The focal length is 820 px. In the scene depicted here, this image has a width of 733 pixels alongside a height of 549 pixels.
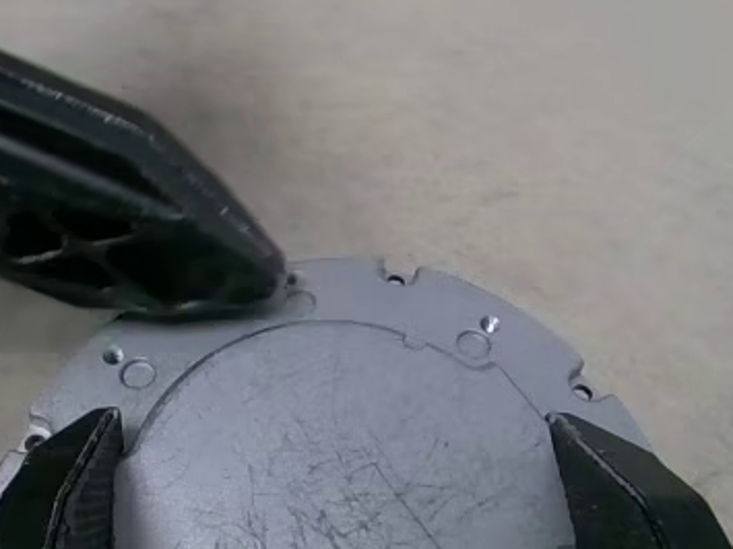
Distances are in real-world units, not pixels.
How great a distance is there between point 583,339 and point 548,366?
31 millimetres

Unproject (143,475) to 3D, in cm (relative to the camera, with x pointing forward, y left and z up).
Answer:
(9.7, 2.7, -2.5)

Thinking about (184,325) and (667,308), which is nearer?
(184,325)

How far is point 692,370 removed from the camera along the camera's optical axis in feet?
0.463

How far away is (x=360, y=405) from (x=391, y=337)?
0.012 metres

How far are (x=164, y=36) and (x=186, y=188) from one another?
0.094 m

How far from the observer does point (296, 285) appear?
119 millimetres

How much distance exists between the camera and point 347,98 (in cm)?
17.4

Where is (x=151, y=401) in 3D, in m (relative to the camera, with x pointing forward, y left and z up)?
(0.105, 0.028, -0.017)

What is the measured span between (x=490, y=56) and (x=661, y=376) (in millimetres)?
81

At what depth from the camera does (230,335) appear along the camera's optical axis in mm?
112

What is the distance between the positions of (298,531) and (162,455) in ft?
0.064

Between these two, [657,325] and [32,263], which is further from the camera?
[657,325]

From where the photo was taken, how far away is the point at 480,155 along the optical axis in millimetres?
167

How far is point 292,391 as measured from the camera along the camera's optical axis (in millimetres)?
108

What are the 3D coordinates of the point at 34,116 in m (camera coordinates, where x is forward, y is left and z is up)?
(0.096, 0.040, 0.019)

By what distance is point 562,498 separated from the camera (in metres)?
0.102

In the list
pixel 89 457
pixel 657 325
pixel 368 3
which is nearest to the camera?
pixel 89 457

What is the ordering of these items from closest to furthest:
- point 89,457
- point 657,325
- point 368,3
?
point 89,457, point 657,325, point 368,3

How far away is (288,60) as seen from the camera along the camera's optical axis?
0.179 meters

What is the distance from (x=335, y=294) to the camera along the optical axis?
0.119 metres

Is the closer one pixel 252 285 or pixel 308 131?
pixel 252 285

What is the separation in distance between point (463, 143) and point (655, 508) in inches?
3.94
